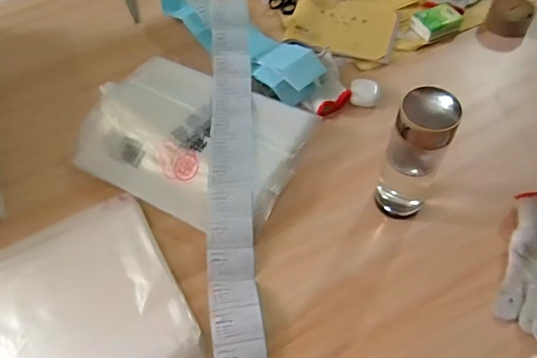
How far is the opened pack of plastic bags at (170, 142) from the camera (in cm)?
66.2
